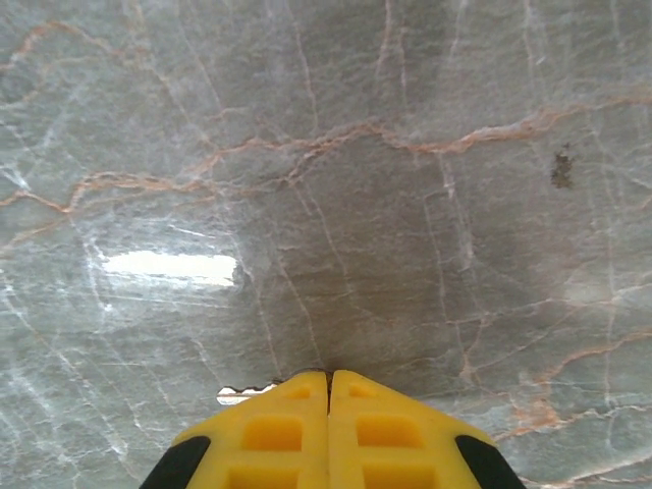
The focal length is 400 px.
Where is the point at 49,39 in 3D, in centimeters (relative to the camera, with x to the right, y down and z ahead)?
(-4.8, -3.4, 6.7)

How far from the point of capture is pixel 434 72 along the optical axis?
66mm

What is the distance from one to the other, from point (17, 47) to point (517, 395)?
0.12 meters

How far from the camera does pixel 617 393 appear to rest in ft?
0.30

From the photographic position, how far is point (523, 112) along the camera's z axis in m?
0.07

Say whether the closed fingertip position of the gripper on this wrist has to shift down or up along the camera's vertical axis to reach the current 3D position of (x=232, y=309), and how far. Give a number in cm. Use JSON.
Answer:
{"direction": "up", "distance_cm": 2.0}

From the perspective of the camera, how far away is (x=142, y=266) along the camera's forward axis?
8.4 centimetres

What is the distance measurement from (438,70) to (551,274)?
1.84 inches

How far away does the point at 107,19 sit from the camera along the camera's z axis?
65mm

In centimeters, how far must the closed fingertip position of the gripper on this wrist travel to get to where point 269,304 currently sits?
2.6

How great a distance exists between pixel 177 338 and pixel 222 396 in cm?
1.9

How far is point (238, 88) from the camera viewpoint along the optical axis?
6.9 cm

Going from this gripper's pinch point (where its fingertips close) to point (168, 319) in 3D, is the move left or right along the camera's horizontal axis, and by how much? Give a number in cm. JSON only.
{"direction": "left", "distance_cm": 3.7}

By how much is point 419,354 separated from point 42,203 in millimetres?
86

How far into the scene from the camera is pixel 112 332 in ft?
0.30

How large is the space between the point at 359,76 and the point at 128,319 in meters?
0.07

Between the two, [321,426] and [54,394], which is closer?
[321,426]

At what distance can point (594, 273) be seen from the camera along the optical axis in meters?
0.08

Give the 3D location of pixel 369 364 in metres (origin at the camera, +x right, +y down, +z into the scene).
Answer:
(0.009, 0.028, 0.092)

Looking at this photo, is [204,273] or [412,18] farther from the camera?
[204,273]

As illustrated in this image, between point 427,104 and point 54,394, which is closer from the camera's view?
point 427,104

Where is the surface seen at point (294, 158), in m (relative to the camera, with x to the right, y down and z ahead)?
(-0.006, -0.015, 0.073)

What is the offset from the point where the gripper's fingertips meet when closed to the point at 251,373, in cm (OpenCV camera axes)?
(-1.9, -0.4, 0.1)

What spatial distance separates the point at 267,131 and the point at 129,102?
25 mm

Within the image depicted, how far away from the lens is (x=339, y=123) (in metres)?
0.07
